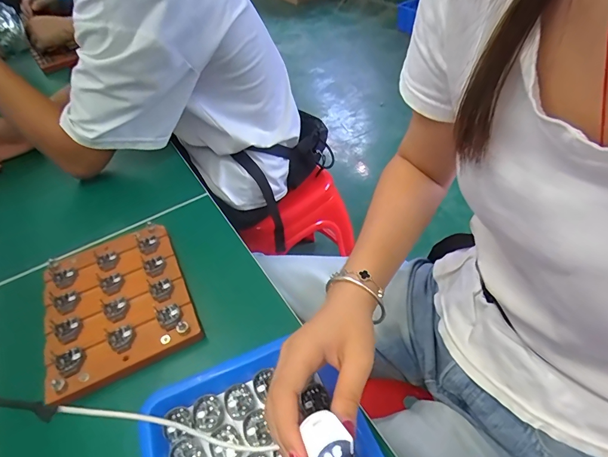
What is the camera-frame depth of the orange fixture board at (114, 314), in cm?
43.5
